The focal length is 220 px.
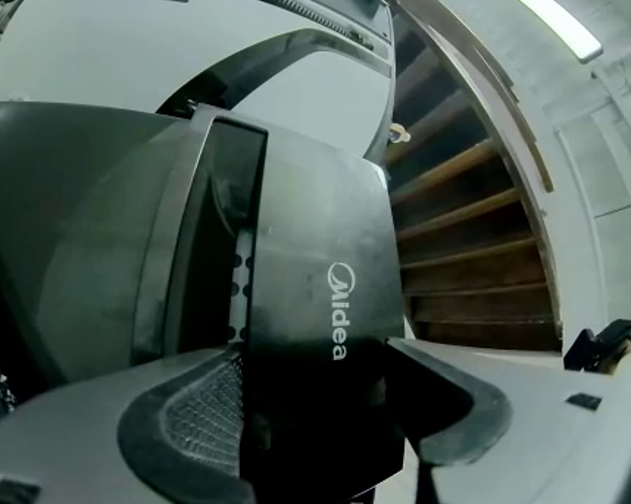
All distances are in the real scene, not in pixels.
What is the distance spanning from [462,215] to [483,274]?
0.423 meters

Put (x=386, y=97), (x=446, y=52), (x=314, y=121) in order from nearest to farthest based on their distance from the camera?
(x=314, y=121) → (x=386, y=97) → (x=446, y=52)

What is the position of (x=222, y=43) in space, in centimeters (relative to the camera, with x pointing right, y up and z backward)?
(-14.3, 31.2, -24.1)

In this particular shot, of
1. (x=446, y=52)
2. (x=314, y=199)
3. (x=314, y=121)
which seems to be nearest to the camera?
(x=314, y=199)

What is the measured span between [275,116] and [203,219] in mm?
293

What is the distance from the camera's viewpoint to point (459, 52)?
91.8cm

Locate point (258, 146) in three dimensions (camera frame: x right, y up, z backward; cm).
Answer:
(-3.4, 6.2, -12.0)

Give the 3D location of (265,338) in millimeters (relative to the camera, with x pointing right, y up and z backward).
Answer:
(-23, -40, -99)

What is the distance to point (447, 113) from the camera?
95.1 centimetres

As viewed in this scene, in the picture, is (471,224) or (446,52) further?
(471,224)

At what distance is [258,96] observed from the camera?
29.5 centimetres

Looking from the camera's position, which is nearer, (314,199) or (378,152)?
(314,199)

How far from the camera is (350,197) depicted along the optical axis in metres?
0.127

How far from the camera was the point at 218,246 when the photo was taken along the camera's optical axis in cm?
10.7

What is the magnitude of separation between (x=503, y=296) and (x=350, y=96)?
156.1 centimetres

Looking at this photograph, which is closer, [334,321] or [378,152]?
[334,321]

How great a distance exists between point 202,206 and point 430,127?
1.378 m

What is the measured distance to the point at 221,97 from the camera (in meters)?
0.272

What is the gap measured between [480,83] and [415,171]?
0.743 metres

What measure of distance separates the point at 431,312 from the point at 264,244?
198.9 centimetres

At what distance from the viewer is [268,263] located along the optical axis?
10.6cm

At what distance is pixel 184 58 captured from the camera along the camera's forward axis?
224 mm

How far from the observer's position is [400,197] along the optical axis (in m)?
1.505
